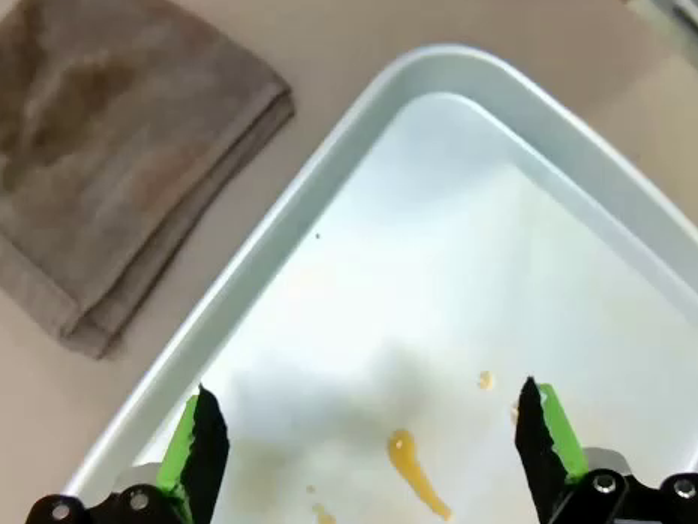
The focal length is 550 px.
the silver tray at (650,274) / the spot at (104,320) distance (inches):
10
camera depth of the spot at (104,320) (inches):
9
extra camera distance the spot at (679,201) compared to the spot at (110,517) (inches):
6
